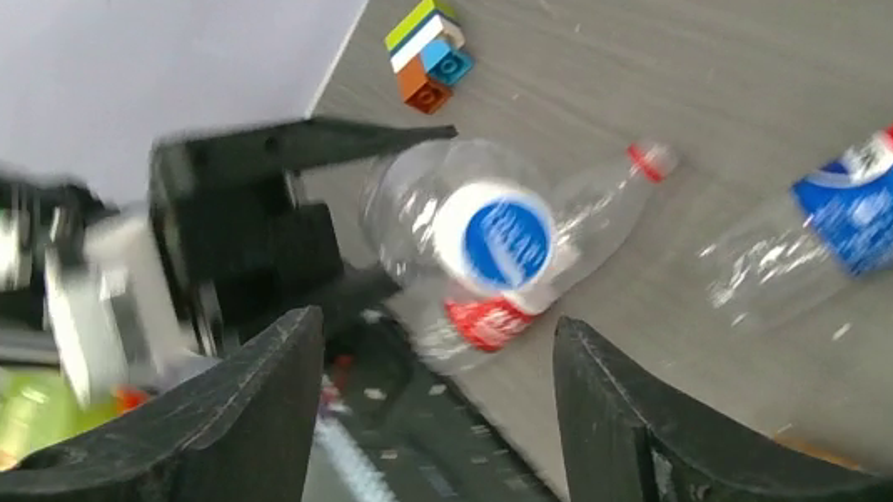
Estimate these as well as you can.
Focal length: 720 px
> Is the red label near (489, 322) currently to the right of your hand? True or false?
True
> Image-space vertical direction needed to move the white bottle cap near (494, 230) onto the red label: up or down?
Down
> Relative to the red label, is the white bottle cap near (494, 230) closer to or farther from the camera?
Closer
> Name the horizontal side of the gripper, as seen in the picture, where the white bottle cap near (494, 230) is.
Right
